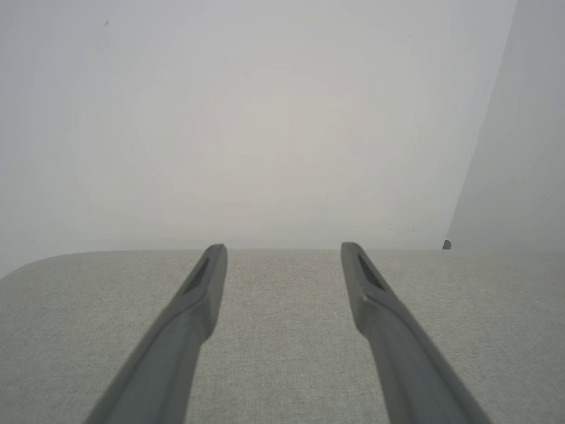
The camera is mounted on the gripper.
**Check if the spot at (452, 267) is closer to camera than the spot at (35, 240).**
Yes.

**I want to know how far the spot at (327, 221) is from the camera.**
0.697 m.

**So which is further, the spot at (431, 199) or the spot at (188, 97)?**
The spot at (431, 199).

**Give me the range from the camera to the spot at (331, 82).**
0.569 m.

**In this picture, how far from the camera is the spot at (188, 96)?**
0.551 m.

